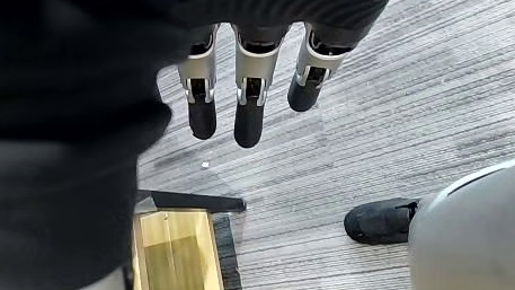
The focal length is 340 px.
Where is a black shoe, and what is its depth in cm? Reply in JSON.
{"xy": [374, 223], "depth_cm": 50.9}
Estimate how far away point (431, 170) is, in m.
0.50
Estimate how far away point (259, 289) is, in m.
0.61
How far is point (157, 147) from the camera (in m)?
0.78
